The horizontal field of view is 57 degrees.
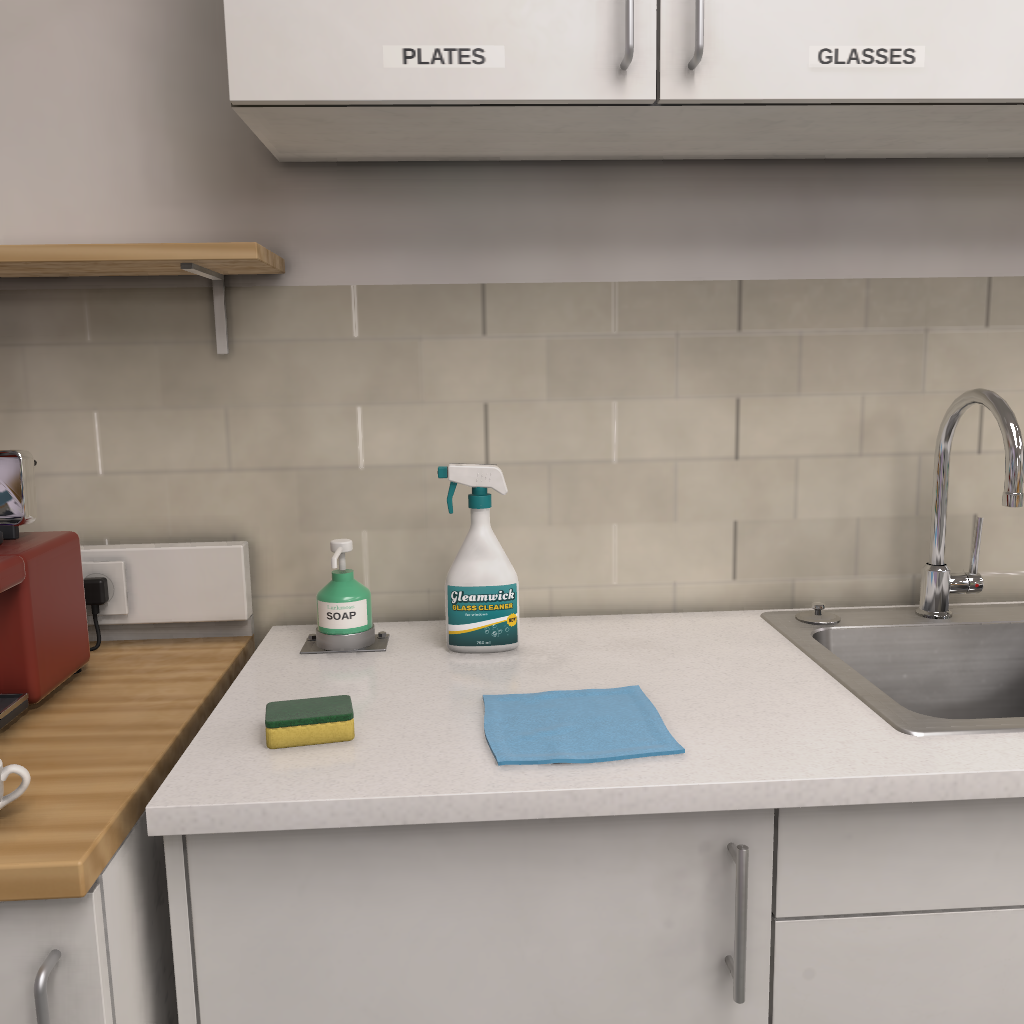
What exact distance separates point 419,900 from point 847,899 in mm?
450

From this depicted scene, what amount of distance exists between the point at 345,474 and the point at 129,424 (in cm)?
33.6

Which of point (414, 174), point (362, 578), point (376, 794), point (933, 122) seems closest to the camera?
point (376, 794)

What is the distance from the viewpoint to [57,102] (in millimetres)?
1357

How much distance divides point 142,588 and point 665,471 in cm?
83.5

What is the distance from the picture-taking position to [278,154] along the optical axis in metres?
1.340

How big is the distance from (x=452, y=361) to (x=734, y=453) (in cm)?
47.2

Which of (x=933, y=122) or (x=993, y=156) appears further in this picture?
(x=993, y=156)

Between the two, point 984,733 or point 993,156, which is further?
point 993,156

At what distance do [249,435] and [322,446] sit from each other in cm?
11.3

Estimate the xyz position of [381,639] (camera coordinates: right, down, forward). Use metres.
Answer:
(-0.195, 0.191, 1.397)

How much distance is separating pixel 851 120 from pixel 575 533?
701 mm

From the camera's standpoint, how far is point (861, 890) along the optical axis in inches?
38.81

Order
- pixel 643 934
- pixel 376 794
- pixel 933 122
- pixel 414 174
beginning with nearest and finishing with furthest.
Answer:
1. pixel 376 794
2. pixel 643 934
3. pixel 933 122
4. pixel 414 174

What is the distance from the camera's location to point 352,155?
53.33 inches

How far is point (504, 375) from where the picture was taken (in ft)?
4.775

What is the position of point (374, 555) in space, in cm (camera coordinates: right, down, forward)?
(-21.9, 6.9, 148.8)

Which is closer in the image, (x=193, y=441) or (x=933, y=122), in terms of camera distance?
(x=933, y=122)

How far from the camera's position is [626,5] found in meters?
1.048

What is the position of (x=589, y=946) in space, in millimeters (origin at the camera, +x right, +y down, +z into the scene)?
(81, 455, 978)

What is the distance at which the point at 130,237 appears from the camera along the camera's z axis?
54.82 inches

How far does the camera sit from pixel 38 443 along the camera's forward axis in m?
1.431

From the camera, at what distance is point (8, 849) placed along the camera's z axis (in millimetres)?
831
